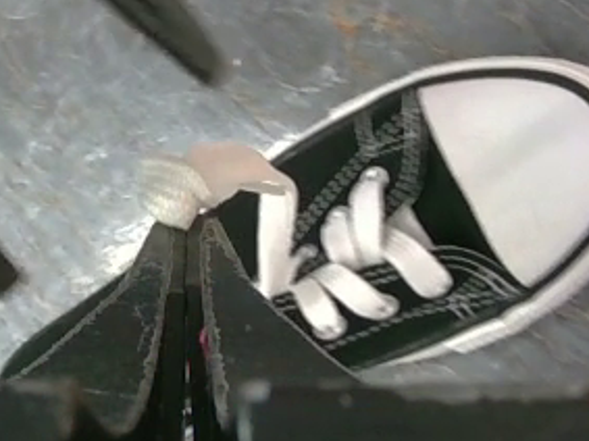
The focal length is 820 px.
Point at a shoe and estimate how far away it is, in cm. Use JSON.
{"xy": [461, 198], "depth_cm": 24.6}
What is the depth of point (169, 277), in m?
0.113
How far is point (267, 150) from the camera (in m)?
0.321
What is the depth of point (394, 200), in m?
0.253
